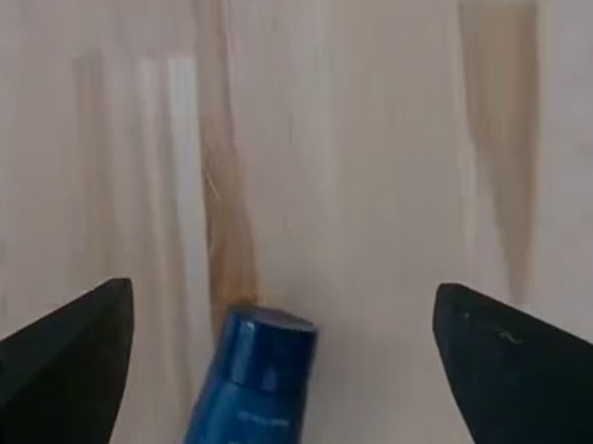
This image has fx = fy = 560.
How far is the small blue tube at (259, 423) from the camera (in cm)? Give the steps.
Real size ≈ 3.2 cm
Edges: (193, 411), (302, 431)
Apparent size = √((302 - 193)² + (431 - 411)²) = 111 px
Distance = focal length · real size / apparent size = 560 · 3.2 / 111 = 16.1 cm
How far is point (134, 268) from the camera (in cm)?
17.8
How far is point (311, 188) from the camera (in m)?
0.187
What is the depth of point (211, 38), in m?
0.186
